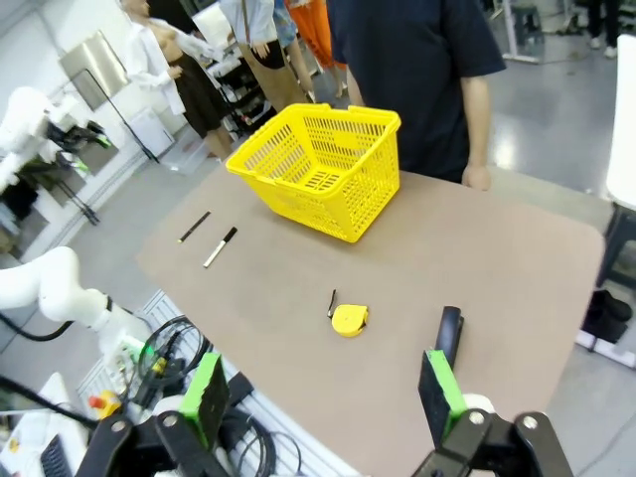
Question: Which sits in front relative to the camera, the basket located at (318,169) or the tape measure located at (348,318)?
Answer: the tape measure

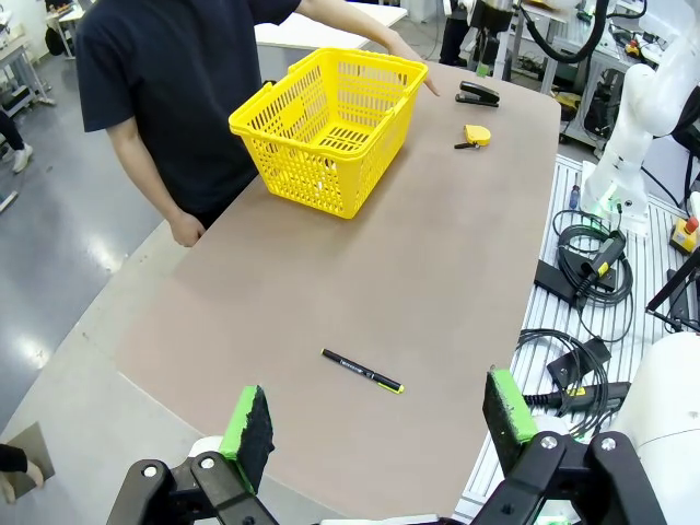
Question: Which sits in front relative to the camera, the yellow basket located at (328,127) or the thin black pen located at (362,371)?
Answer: the thin black pen

